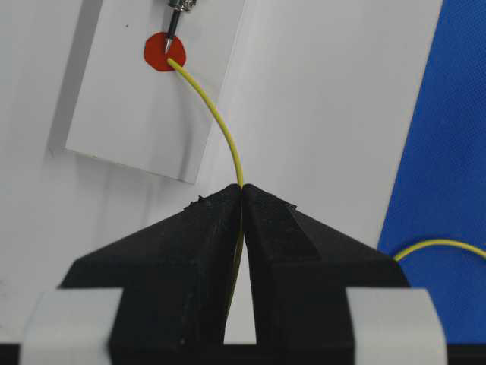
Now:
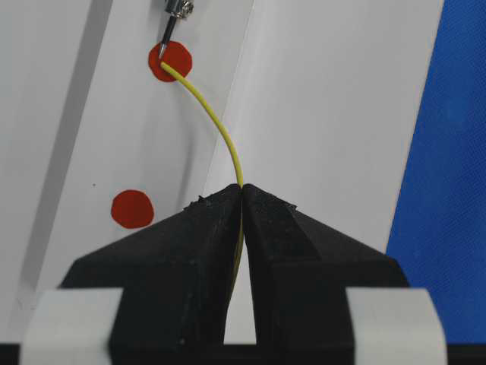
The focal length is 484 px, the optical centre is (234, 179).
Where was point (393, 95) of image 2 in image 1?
out of view
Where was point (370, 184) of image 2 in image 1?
[397, 47]
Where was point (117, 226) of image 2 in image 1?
[149, 69]
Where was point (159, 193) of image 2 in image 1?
[190, 37]
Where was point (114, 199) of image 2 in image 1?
[146, 41]
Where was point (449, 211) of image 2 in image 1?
[474, 80]
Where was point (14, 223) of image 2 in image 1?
[45, 74]
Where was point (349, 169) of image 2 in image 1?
[377, 31]
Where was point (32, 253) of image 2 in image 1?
[63, 104]
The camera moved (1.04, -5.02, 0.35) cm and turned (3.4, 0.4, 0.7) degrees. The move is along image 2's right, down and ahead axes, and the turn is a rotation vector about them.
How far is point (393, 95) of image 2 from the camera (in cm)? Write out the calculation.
Same point in image 1: out of view, so can't triangulate
Depth ≈ 22.1 cm
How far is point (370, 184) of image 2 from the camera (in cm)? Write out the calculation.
Same point in image 1: (397, 47)
Lens distortion: small
Corrected for the turn = (397, 47) rotated by (-3.4, -0.4, -0.7) degrees = (390, 76)
Shift in y = 76 - 184 = -108 px
Pixels from centre = 76 - 179 = -103 px
Depth = (focal length · move down - pixels from centre · move ahead) / shift = (484 · (-5.02) - (-103) · 0.35) / (-108) = (-2429.68 - (-36.05)) / (-108) = -2393.63 / (-108) = 22.2 cm
